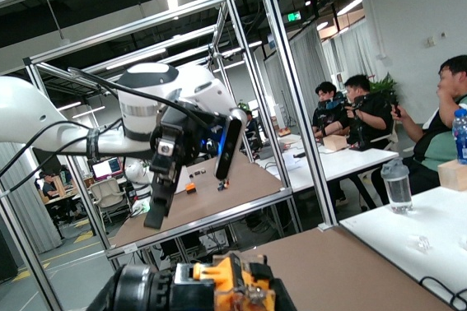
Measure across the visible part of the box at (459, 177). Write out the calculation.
Actual span: about 10.4 cm
Endpoints: (459, 164), (459, 190)
Span in pixels = 190 - 164 = 26 px
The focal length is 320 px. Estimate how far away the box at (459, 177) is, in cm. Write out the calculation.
Distance from the camera = focal length * actual span / span in pixels = 320 * 10.4 / 26 = 128.0 cm
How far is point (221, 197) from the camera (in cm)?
231.0
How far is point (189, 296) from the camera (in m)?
0.125
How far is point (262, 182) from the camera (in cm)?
236.3
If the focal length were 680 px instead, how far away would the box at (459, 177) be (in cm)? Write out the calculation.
Distance from the camera = focal length * actual span / span in pixels = 680 * 10.4 / 26 = 272.0 cm
